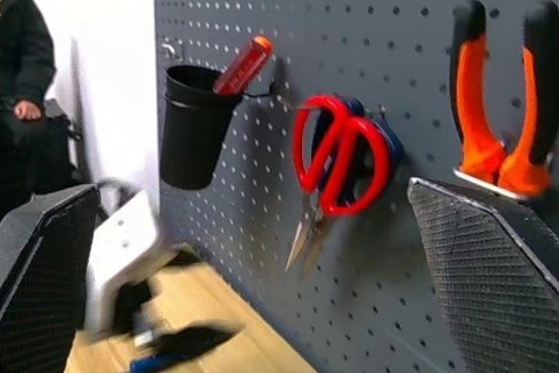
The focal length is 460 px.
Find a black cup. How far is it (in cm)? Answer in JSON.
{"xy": [199, 112], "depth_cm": 43.5}
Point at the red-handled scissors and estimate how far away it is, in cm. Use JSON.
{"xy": [346, 136], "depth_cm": 31.3}
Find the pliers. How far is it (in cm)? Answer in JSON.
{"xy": [517, 175], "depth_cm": 22.9}
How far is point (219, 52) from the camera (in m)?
0.56
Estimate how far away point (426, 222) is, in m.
0.10
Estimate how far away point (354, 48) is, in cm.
36.3
